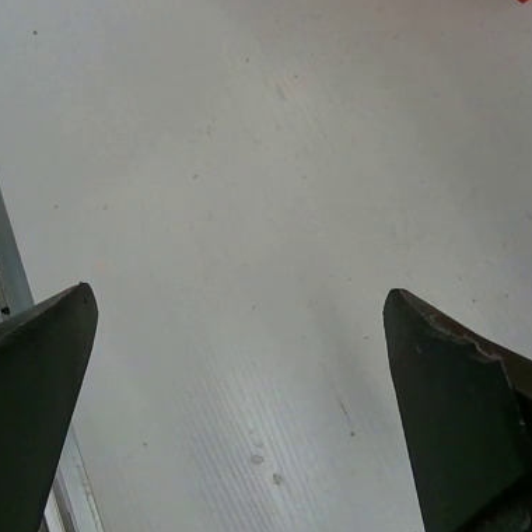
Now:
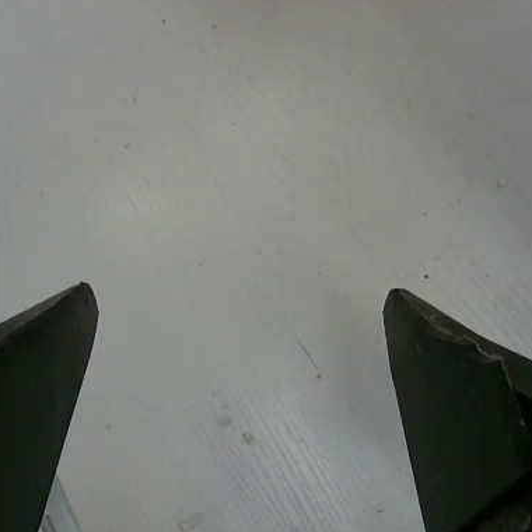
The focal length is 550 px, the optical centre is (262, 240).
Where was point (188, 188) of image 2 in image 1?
[250, 230]
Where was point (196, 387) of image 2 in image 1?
[234, 422]
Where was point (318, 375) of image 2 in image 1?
[351, 433]
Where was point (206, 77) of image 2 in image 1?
[282, 125]
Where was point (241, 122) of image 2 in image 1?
[311, 177]
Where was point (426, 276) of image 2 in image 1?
hidden
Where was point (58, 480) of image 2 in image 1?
[89, 485]
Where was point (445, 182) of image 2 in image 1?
[497, 275]
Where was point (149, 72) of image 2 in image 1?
[226, 107]
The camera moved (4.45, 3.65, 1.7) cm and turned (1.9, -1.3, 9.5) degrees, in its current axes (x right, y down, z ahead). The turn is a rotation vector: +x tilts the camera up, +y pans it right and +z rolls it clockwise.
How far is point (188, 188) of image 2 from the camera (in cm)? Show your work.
In image 1: (250, 230)
Lens distortion: small
With the camera's turn undone = (250, 230) rotated by (-1.9, 1.3, -9.5) degrees = (262, 249)
Parallax in x = 262 − 188 = 74 px
Pixels from centre = 262 − 262 = 0 px
Depth = (focal length × move right − pixels from centre × move ahead) ÷ parallax = (550 × 4.45 − 0 × 1.7) ÷ 74 = (2447.5 − 0) ÷ 74 = 2447.5 ÷ 74 = 33.1 cm
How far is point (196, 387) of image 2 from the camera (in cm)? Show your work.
In image 1: (234, 422)
Lens distortion: small
With the camera's turn undone = (234, 422) rotated by (-1.9, 1.3, -9.5) degrees = (278, 443)
Parallax in x = 278 − 196 = 82 px
Pixels from centre = 278 − 262 = 16 px
Depth = (focal length × move right − pixels from centre × move ahead) ÷ parallax = (550 × 4.45 − 16 × 1.7) ÷ 82 = (2447.5 − 27.2) ÷ 82 = 2420.3 ÷ 82 = 29.5 cm
